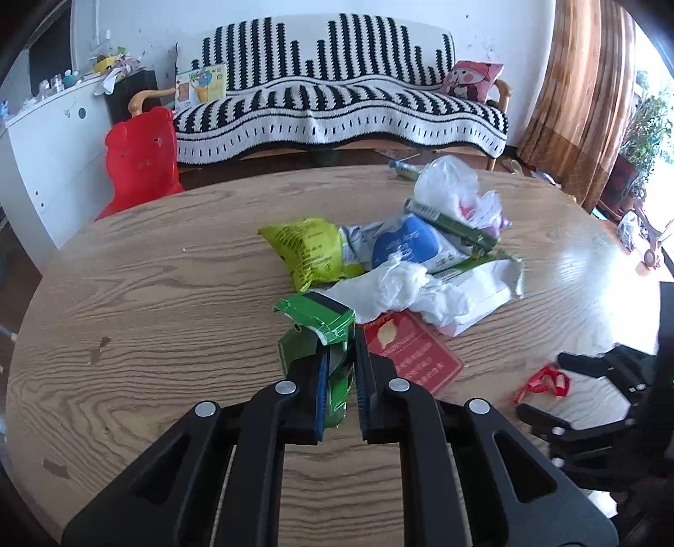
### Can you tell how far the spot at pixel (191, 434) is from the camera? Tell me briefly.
0.050 m from the camera.

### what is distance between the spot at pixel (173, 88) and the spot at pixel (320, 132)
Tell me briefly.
About 0.938 m apart.

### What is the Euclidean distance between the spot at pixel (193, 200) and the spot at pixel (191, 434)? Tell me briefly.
About 0.384 m.

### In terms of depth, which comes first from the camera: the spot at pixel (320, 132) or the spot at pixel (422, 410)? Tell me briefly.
Going with the spot at pixel (422, 410).

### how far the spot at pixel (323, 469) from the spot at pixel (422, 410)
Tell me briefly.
The distance is about 0.125 m.

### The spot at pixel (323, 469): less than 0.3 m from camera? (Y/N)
Y

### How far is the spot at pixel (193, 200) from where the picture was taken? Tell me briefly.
About 0.348 m.

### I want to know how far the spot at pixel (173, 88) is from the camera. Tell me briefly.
Its depth is about 0.890 m.

